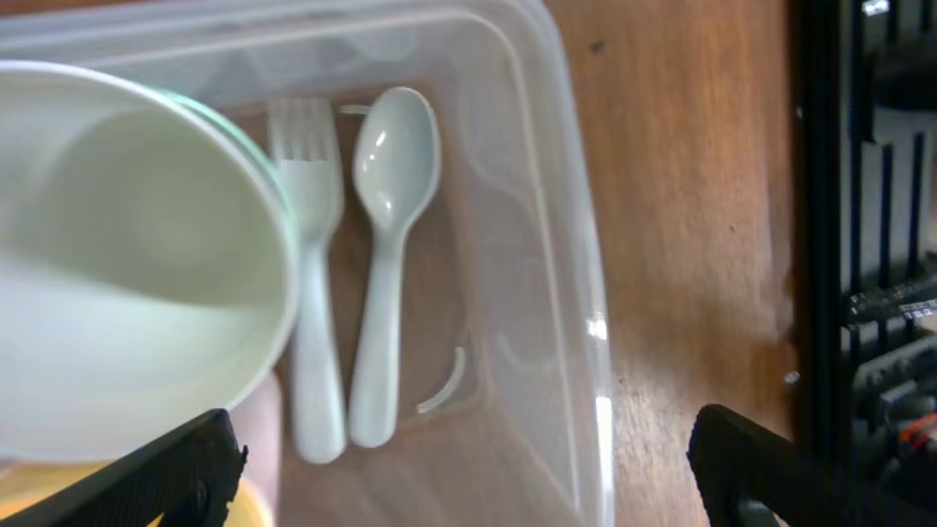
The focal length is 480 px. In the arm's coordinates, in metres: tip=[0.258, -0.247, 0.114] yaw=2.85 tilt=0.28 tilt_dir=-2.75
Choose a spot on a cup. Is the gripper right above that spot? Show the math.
Cup: at (151, 236)
Going straight down, the gripper lands at: (408, 262)
Gap right in the image ≈ -0.095 m
Gap up in the image ≈ 0.020 m
Image right, in the arm's axes = (cos(yaw), sin(yaw)) = (cos(2.85), sin(2.85)) = (-0.958, 0.287)
Image up, in the arm's axes = (-sin(yaw), cos(yaw)) = (-0.287, -0.958)
Move = gap right × image right + gap up × image up = -0.095 × (-0.958, 0.287) + 0.020 × (-0.287, -0.958) = (0.085, -0.046) m
New position = tip + move = (0.258, -0.247) + (0.085, -0.046) = (0.343, -0.293) m
Distance to move = √(0.085² + (-0.046)²) = 0.097 m
Lined up (within 0.02 m)? 0.097 ≥ 0.02, so no
